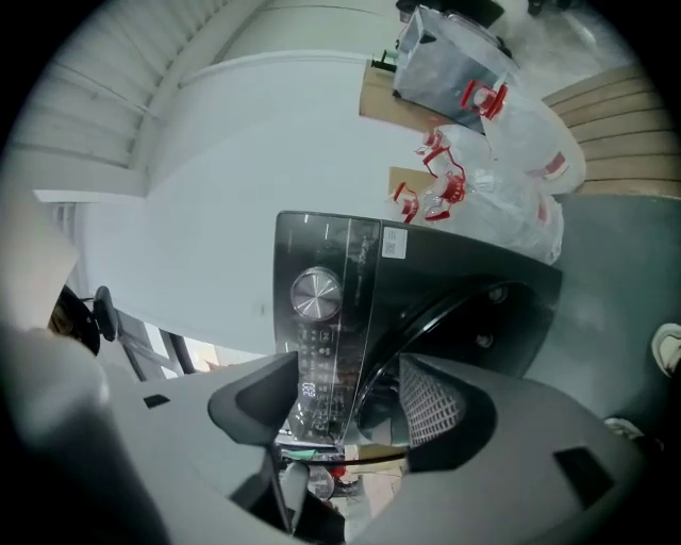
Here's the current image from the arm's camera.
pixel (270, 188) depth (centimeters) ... 87.3
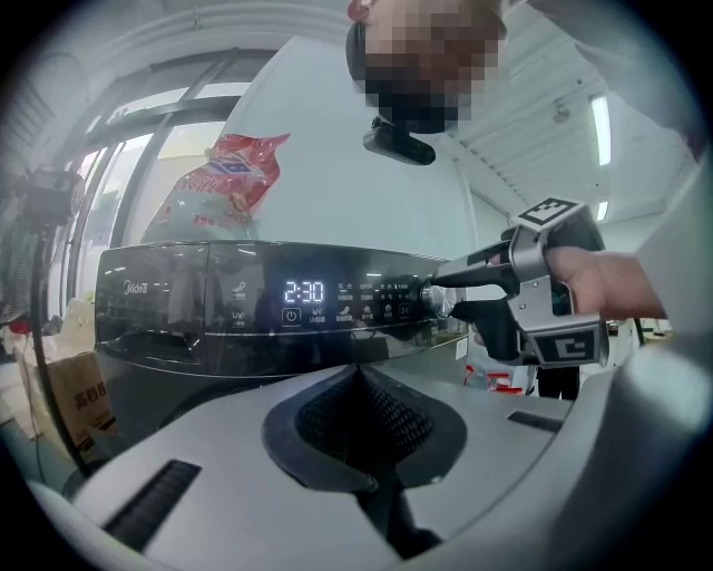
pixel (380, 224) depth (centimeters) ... 114.1
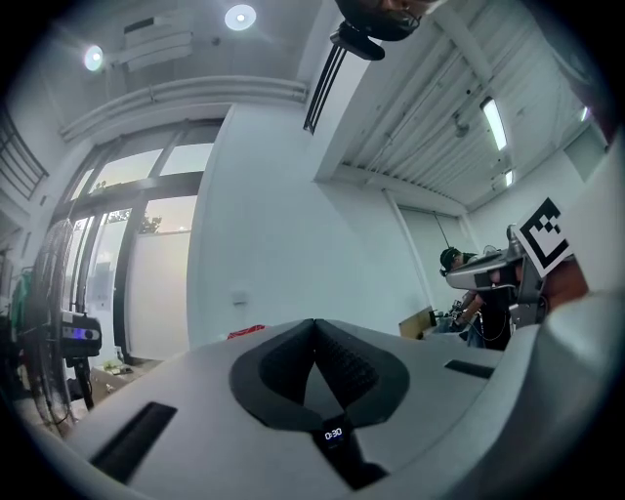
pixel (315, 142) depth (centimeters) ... 146.8
